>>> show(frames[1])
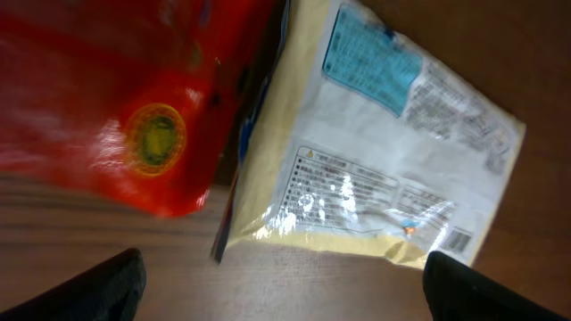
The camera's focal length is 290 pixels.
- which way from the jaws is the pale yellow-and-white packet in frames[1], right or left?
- right
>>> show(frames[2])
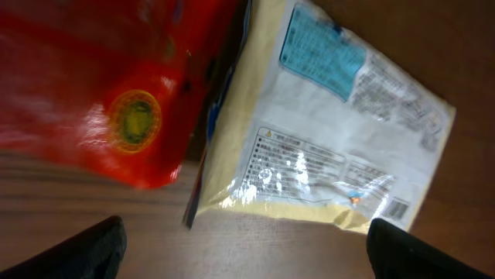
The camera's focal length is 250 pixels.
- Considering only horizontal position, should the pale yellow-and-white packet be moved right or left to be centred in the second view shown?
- left
